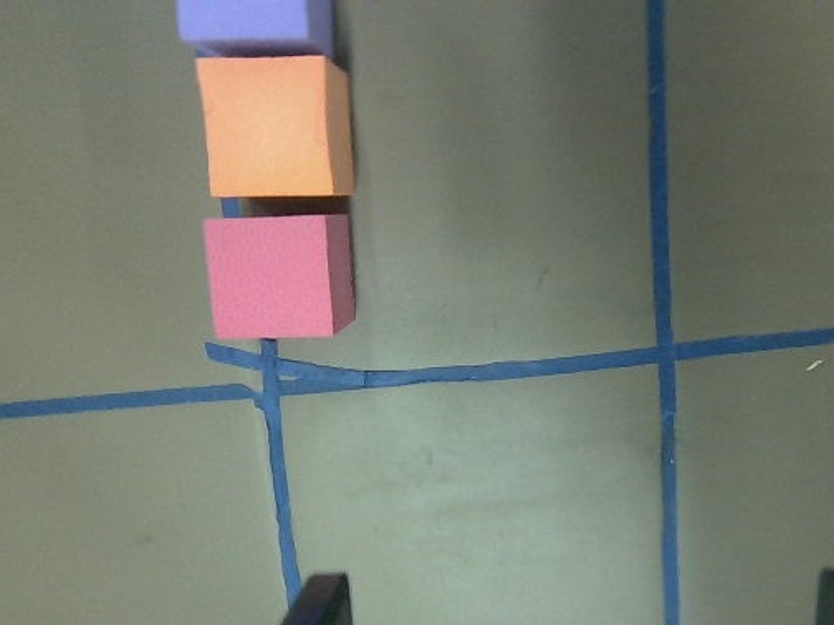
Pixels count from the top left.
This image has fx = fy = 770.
Of the right or left border of the picture, which does the orange block @ column 277, row 111 sit nearer to?
[1] right
[2] left
2
Which side edge, right or left, could the orange block @ column 277, row 111 reach with the shorter sideways trip?
[1] right
[2] left
2
